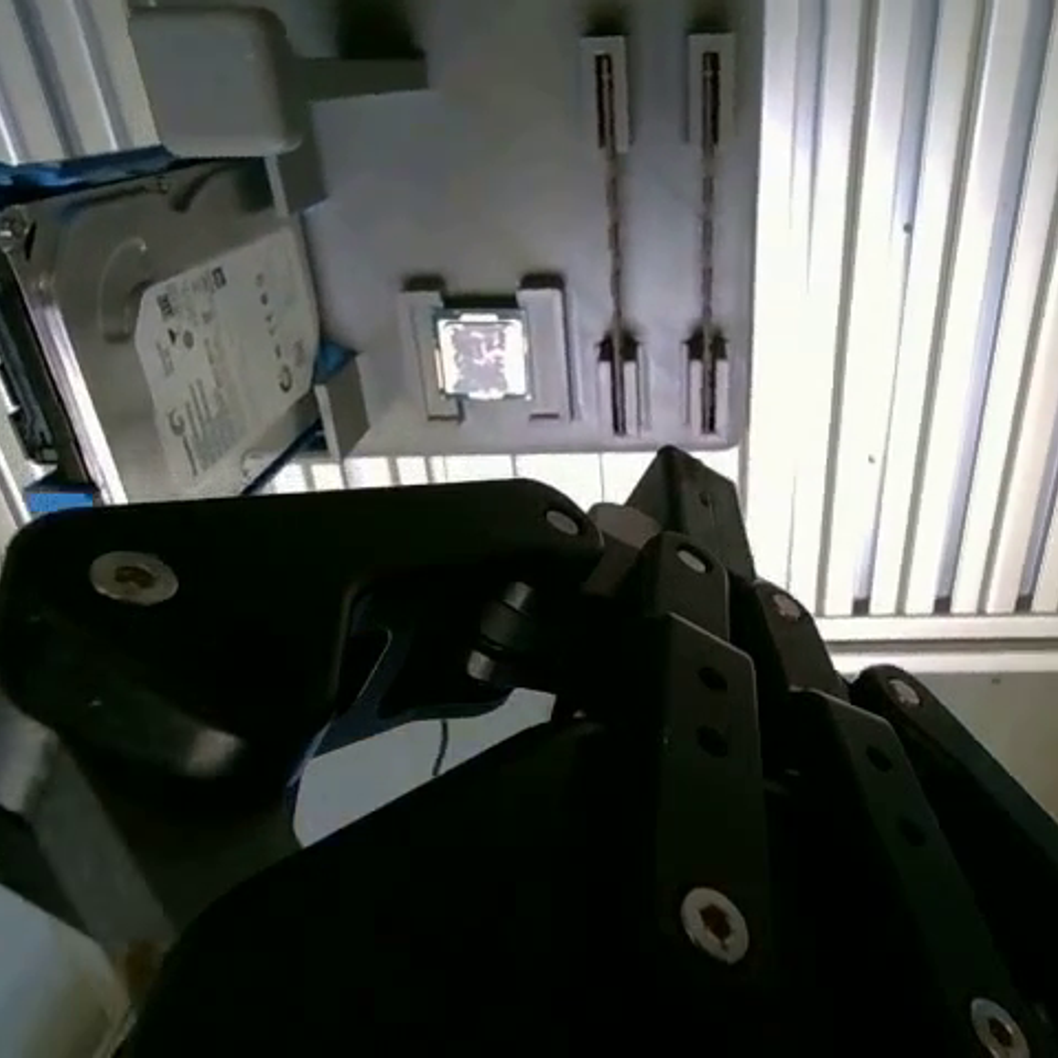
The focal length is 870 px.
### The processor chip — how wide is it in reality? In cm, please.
3.5 centimeters

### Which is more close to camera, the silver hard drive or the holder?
The silver hard drive

